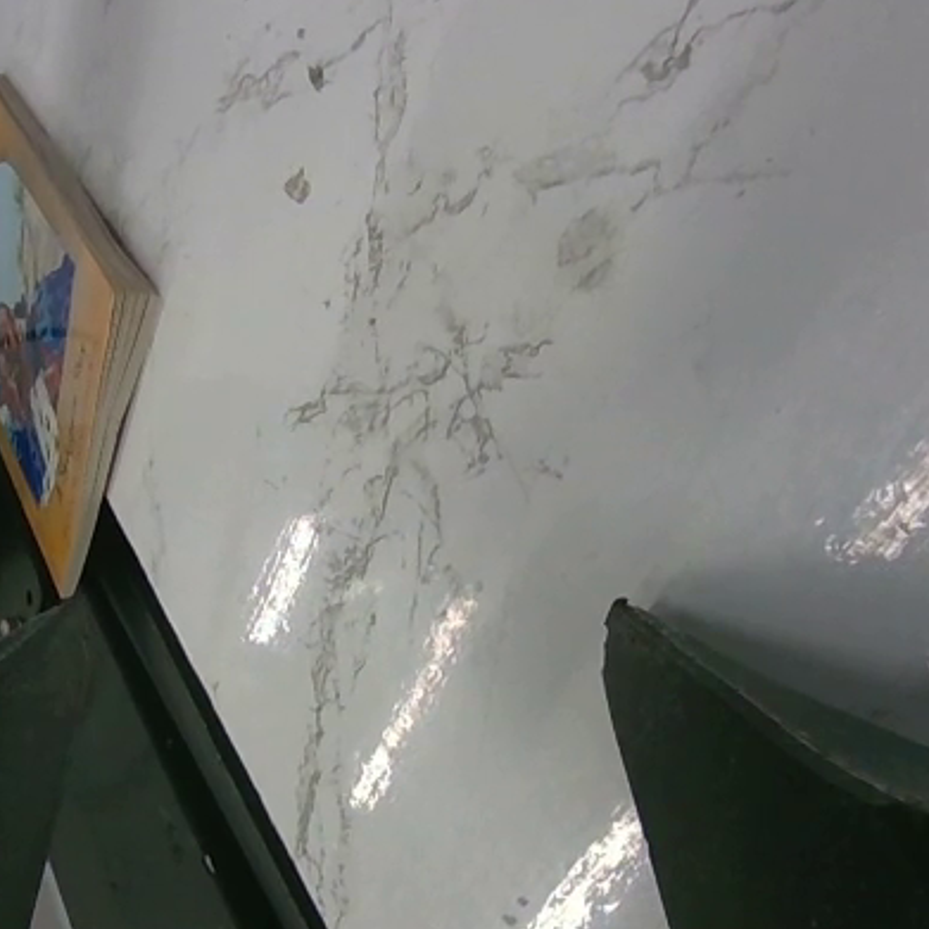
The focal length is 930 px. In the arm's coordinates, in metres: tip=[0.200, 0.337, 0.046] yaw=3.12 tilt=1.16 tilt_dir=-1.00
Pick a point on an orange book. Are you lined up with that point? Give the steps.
Orange book: pixel (43, 378)
Going straight down, the gripper lands at: (513, 611)
Offset right in the image ~ -0.232 m
Offset up in the image ~ 0.068 m
Image right, in the arm's axes = (cos(yaw), sin(yaw)) = (cos(3.12), sin(3.12)) = (-1.000, 0.022)
Image up, in the arm's axes = (-sin(yaw), cos(yaw)) = (-0.022, -1.000)
Move = offset right * image right + offset up * image up = -0.232 * (-1.000, 0.022) + 0.068 * (-0.022, -1.000) = (0.231, -0.073) m
Target = tip + move = (0.200, 0.337) + (0.231, -0.073) = (0.431, 0.264) m
Distance to move = sqrt(0.231**2 + (-0.073)**2) = 0.242 m
Lined up (within 0.02 m)? 0.242 >= 0.02, so no
